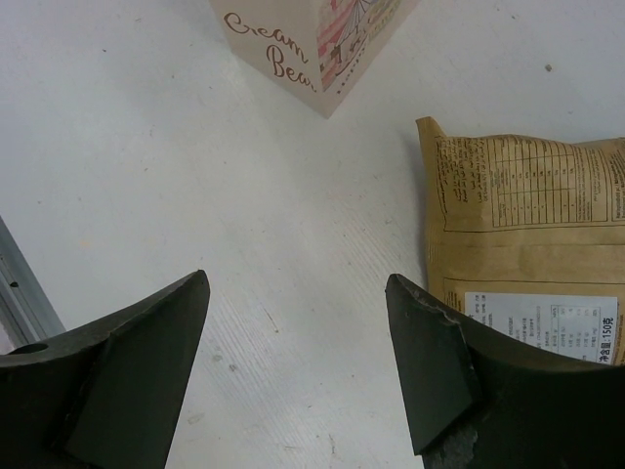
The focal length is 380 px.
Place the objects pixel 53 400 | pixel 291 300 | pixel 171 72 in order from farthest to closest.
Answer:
pixel 171 72 → pixel 291 300 → pixel 53 400

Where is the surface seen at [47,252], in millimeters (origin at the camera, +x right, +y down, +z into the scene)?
(-236, 11, 337)

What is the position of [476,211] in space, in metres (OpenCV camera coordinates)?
(0.113, -0.020, 0.264)

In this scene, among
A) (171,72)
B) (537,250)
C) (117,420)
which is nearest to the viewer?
(117,420)

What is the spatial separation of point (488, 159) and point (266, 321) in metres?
0.211

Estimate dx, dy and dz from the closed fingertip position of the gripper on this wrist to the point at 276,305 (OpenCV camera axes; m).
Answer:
(-0.024, 0.038, 0.174)

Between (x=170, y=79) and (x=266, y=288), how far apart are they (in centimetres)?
21.0

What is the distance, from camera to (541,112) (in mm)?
329

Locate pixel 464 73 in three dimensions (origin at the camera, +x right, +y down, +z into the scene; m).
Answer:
(0.134, -0.147, 0.336)

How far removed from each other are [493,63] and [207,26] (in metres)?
0.262

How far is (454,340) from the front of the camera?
0.272 feet

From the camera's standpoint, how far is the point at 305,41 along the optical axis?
0.790 ft

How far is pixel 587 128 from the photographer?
1.068ft

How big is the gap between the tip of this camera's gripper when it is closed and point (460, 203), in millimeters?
171

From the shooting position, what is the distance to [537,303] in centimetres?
25.5

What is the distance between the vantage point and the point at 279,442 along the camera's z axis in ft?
1.024

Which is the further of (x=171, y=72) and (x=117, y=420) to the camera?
(x=171, y=72)

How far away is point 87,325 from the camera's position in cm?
9.3

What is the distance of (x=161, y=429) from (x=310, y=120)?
0.931ft

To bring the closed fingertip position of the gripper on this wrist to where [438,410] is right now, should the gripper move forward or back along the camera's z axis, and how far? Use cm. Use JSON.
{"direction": "back", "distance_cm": 5.8}

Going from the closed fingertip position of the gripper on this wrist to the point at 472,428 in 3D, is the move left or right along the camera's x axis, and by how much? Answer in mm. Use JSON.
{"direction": "right", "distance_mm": 37}

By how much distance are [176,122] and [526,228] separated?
298mm

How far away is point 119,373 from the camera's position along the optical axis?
8.3 centimetres

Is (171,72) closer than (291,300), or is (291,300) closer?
(291,300)

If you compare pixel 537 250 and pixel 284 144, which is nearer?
pixel 537 250

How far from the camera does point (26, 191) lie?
34.3 centimetres

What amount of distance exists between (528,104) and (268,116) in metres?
0.229
